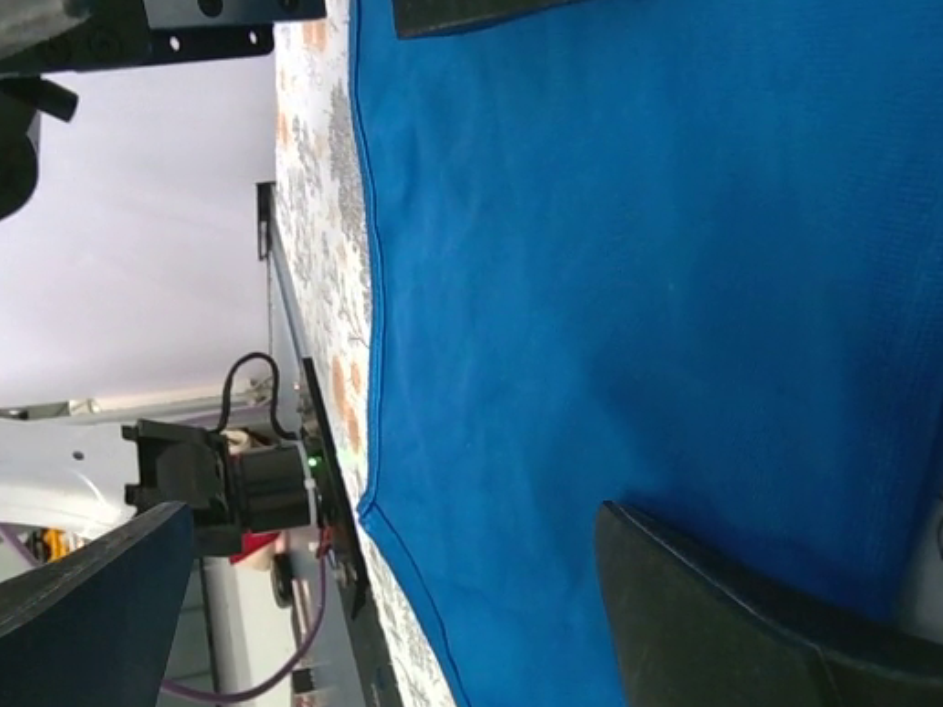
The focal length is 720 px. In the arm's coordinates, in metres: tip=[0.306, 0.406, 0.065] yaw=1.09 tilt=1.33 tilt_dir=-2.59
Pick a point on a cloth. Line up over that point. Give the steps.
Cloth: pixel (677, 211)
Where the gripper would land: (588, 490)
Error right in the picture ≈ 0.021 m
Error up in the picture ≈ 0.062 m
Picture right, in the arm's axes = (cos(yaw), sin(yaw)) = (cos(1.09), sin(1.09)) = (0.462, 0.887)
Picture up, in the arm's axes = (-sin(yaw), cos(yaw)) = (-0.887, 0.462)
Move = error right × picture right + error up × picture up = 0.021 × (0.462, 0.887) + 0.062 × (-0.887, 0.462) = (-0.045, 0.047) m
Target = tip + move = (0.306, 0.406) + (-0.045, 0.047) = (0.261, 0.453) m
Length of the move = √((-0.045)² + 0.047²) = 0.065 m
Lined up already (within 0.02 m)? 0.065 ≥ 0.02, so no
